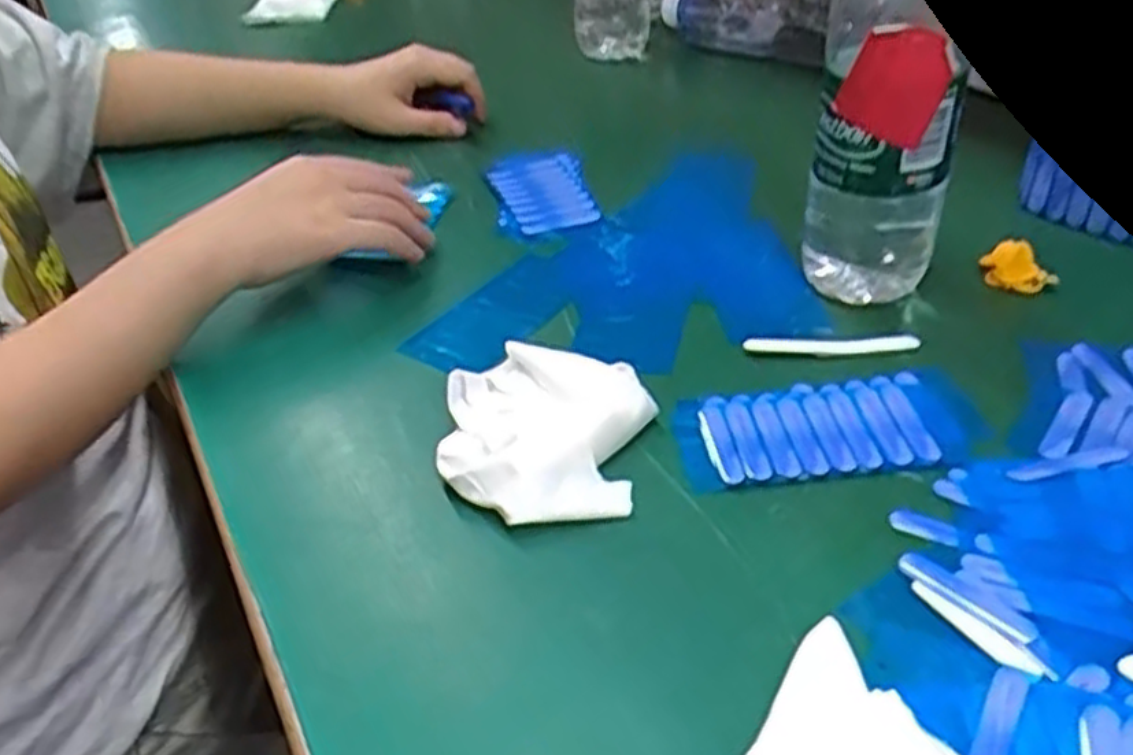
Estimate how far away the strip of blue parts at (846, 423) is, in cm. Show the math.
Edges: (680, 447), (976, 415)
Real size ≈ 13.2 cm
Size in the image = √((976 − 680)² + (447 − 415)²) = 298 px
Focal length ≈ 950 px
Distance from the camera = focal length × real size ÷ size in the image = 950 × 13.2 ÷ 298 = 42.1 cm
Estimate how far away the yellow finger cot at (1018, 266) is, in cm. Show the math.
Edges: (982, 277), (1058, 277)
Real size ≈ 3.9 cm
Size in the image = 1058 − 982 = 76 px
Distance from the camera = focal length × real size ÷ size in the image = 950 × 3.9 ÷ 76 = 48.8 cm
